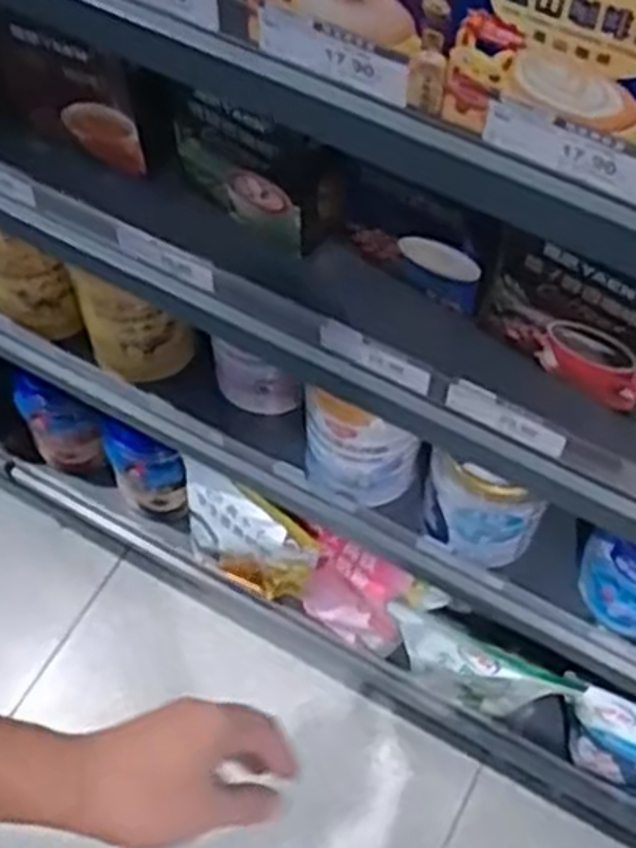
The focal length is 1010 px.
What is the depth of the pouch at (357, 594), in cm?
123.6
